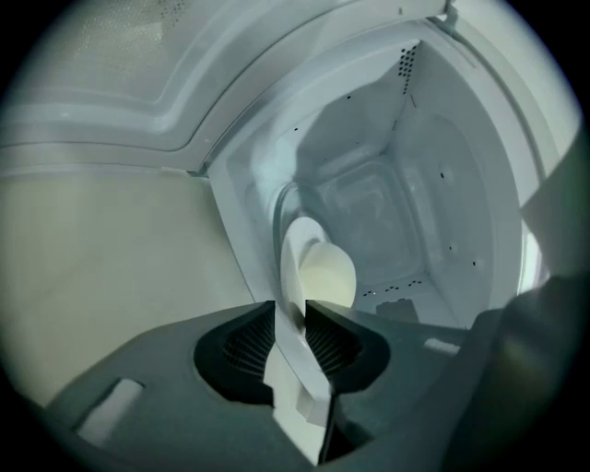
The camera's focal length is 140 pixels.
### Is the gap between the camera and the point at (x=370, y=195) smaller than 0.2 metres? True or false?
False

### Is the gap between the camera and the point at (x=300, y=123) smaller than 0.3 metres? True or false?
True

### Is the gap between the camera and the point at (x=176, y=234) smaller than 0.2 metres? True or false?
True

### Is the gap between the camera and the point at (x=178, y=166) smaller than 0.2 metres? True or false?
True

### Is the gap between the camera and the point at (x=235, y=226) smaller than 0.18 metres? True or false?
True

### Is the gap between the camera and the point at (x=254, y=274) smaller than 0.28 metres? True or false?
True

